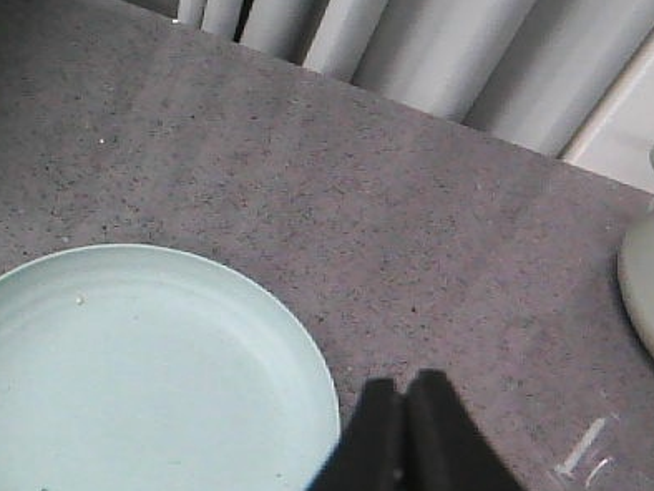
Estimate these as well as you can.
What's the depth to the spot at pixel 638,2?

64 centimeters

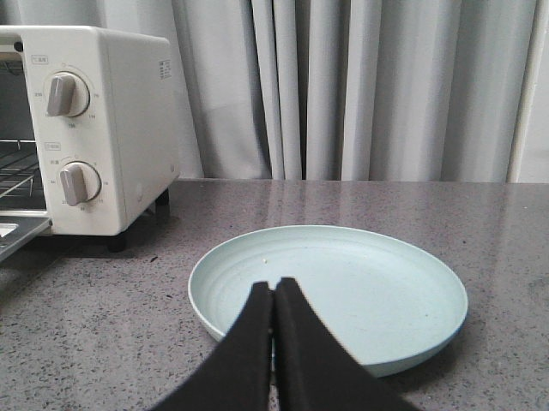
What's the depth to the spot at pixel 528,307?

32 centimeters

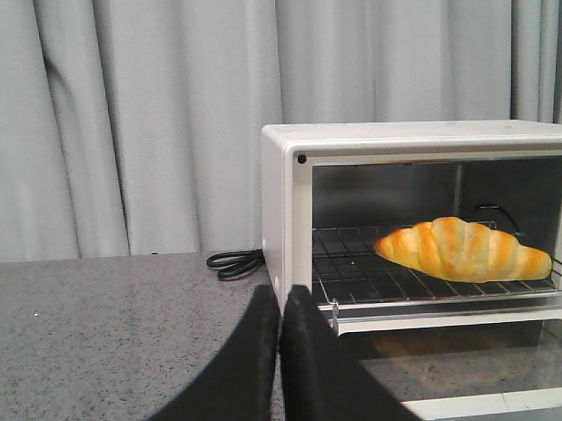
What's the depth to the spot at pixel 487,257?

40 centimeters

